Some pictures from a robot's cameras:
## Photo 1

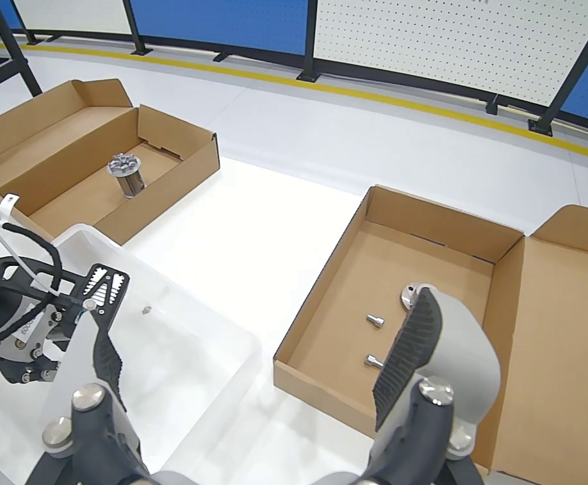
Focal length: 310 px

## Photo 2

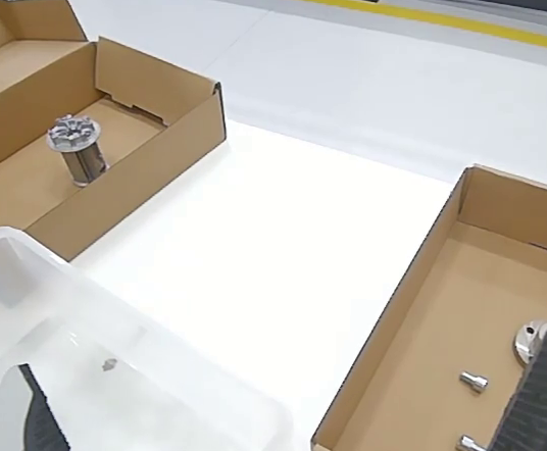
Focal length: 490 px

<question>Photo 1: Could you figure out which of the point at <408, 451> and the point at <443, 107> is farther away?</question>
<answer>The point at <443, 107> is further away.</answer>
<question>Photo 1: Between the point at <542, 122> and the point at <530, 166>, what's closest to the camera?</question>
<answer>Should be the point at <530, 166>.</answer>
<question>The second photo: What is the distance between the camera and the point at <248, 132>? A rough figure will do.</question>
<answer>The depth is 2 feet.</answer>
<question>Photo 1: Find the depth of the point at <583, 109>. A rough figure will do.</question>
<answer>It's about 5 feet away.</answer>
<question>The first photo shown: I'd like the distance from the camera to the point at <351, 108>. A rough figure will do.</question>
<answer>Maybe 5 feet.</answer>
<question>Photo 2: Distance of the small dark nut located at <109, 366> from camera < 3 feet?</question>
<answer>Yep.</answer>
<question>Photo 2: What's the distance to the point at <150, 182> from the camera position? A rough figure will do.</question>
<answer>I'd estimate 2 feet.</answer>
